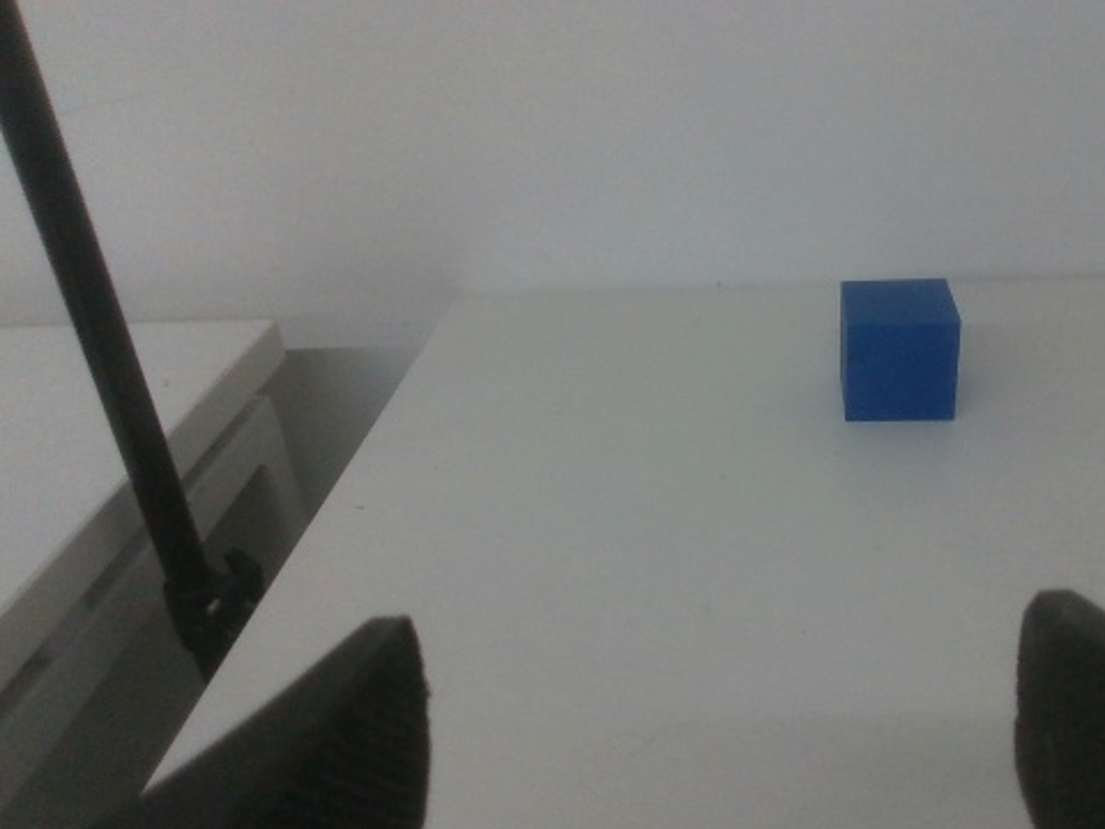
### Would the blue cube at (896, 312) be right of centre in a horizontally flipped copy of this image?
no

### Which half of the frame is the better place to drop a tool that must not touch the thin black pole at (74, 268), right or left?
right

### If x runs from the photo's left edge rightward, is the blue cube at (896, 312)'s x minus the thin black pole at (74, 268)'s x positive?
yes

